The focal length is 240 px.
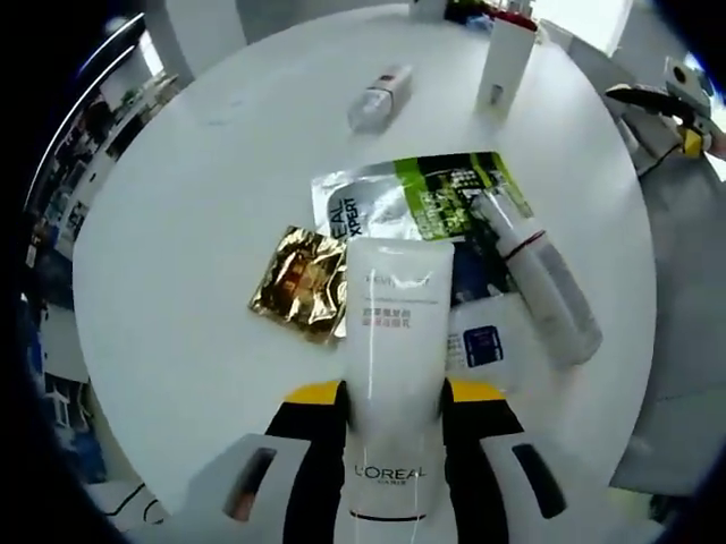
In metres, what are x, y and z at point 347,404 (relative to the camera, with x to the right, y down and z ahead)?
(-0.018, 0.059, 0.101)

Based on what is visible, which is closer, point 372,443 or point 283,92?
point 372,443

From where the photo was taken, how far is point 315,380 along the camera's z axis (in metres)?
0.125

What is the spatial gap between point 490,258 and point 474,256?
0.036 ft

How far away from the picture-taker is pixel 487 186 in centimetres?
16.3

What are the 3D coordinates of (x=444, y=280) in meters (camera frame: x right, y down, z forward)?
(0.030, 0.001, 0.123)

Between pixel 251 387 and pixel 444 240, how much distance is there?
0.505 ft

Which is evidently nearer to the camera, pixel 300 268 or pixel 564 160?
pixel 300 268

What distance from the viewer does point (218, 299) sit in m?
0.141

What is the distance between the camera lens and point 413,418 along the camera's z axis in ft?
0.317

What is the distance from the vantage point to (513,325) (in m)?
0.132

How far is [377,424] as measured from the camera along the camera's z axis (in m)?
0.095

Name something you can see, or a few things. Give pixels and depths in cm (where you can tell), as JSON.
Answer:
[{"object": "white cap", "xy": [501, 217], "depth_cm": 12.7}, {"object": "red collar", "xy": [517, 19]}]

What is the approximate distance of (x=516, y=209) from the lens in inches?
4.99

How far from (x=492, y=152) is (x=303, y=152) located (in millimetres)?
167

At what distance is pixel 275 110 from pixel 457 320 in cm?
29.9

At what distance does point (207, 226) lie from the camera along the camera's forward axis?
16.2 cm

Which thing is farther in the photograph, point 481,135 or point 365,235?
point 481,135
